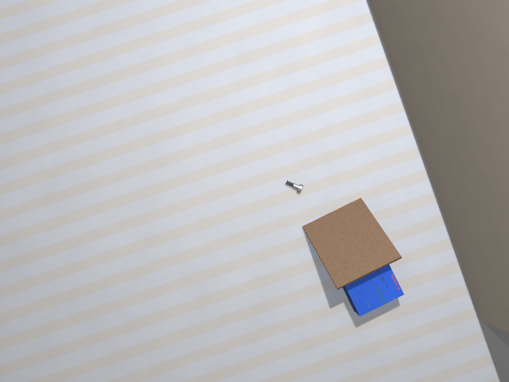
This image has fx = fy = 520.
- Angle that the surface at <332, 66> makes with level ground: 0 deg
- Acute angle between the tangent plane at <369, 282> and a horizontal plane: 0 deg
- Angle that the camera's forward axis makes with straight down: 2 deg
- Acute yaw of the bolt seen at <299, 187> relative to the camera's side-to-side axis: 25 deg
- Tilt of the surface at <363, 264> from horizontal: 36 deg
